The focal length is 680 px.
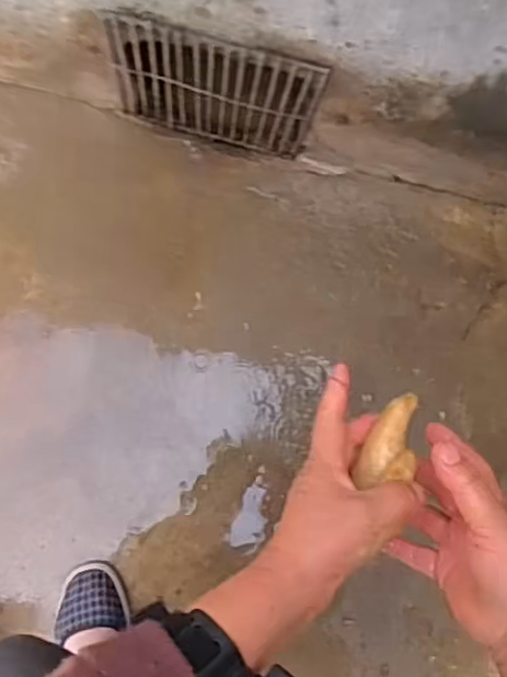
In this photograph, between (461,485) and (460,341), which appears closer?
(461,485)

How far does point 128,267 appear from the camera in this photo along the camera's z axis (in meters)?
0.884

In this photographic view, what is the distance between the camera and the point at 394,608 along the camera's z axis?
0.838 metres

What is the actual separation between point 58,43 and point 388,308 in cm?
49.0

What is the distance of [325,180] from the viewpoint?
91.8cm

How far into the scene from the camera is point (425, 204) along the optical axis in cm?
91.8

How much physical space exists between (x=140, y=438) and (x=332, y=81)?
1.520 feet

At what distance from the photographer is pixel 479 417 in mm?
885

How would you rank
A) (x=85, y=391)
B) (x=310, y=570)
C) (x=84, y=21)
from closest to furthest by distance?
(x=310, y=570)
(x=84, y=21)
(x=85, y=391)

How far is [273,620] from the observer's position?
0.350 m

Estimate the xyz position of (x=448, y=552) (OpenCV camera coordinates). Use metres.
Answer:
(0.127, 0.141, 0.429)

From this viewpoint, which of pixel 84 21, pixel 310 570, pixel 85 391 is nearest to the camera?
pixel 310 570

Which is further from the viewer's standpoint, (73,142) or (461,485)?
(73,142)

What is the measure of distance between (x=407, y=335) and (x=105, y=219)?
415 mm

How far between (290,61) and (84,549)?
59.7 cm

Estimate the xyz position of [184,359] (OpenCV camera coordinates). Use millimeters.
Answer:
(-88, 32, 873)

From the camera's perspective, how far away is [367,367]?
2.915 feet

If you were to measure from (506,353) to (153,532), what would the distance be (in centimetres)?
51.0

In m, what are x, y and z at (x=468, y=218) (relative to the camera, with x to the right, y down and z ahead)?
(0.278, -0.148, 0.914)

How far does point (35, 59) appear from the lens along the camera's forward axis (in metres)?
0.827

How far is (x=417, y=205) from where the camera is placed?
0.917m

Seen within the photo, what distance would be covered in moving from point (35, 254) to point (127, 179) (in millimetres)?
151

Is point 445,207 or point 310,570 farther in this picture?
point 445,207
